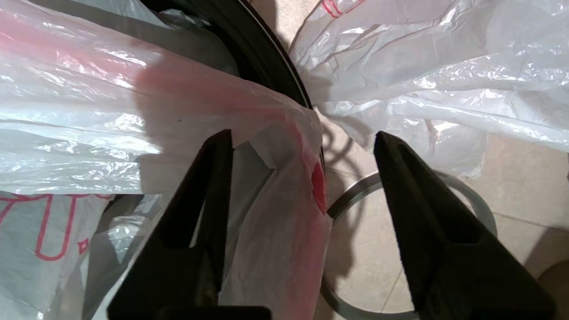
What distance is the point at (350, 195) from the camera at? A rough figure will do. It's 45 centimeters away.
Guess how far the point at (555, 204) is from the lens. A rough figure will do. 47 centimeters or so.
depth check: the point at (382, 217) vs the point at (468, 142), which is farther My answer is the point at (382, 217).
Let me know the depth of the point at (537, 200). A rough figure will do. 46 centimeters or so.
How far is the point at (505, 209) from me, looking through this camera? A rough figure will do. Its depth is about 46 centimeters.
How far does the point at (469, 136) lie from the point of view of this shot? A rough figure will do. About 38 centimeters from the camera.
